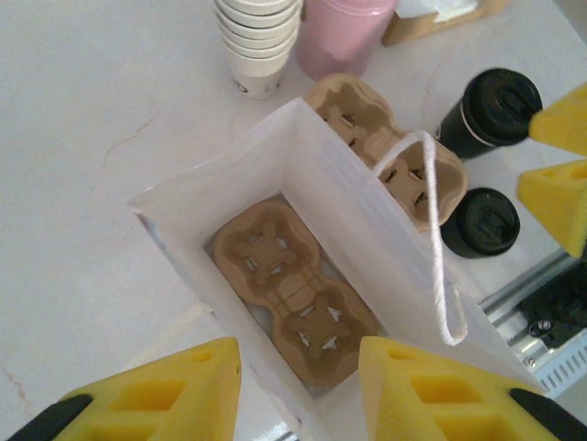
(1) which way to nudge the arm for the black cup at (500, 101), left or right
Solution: right
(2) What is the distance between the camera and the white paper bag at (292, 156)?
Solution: 29.4 cm
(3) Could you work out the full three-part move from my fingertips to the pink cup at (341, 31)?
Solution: 4.8 cm to the right, then 8.8 cm up, then 37.9 cm forward
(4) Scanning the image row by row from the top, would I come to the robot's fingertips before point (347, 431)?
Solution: yes
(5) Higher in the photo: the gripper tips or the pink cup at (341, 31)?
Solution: the pink cup at (341, 31)
